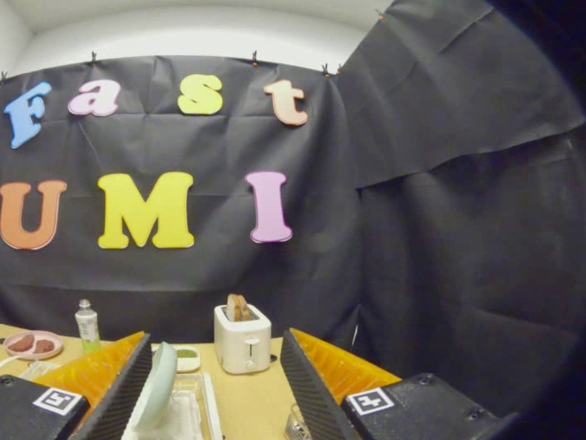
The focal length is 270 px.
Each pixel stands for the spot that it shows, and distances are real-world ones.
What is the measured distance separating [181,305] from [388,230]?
2.668 feet

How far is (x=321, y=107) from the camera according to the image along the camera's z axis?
3.874ft

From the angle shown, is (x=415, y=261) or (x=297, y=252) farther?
(x=297, y=252)

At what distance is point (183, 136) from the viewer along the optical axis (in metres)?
0.903

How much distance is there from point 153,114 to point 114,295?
80.4cm

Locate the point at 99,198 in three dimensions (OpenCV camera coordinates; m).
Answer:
(-0.653, -0.095, 0.732)

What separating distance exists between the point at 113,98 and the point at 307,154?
2.818ft

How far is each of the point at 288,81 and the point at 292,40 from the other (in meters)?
0.471

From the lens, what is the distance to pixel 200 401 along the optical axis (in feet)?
1.319

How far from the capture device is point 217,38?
3.464 feet

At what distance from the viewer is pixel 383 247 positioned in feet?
3.227

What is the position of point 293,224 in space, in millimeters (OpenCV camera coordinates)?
(4, 18, 1026)

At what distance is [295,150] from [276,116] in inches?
7.92

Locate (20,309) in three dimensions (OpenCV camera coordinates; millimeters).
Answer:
(-942, 377, 501)

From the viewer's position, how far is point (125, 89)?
80.7cm

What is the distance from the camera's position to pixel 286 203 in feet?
3.337

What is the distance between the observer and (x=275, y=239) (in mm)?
969

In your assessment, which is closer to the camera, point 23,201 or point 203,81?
point 23,201

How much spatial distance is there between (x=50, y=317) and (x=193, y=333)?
547mm

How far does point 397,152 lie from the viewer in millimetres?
897

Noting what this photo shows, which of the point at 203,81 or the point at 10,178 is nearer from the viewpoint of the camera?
the point at 10,178
